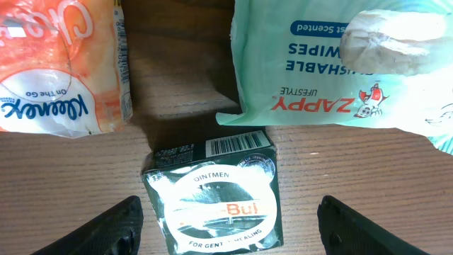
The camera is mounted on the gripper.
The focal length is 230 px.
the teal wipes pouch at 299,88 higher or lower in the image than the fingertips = higher
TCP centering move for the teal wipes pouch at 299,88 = right 0.03 m, up 0.05 m
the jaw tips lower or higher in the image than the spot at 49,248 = higher
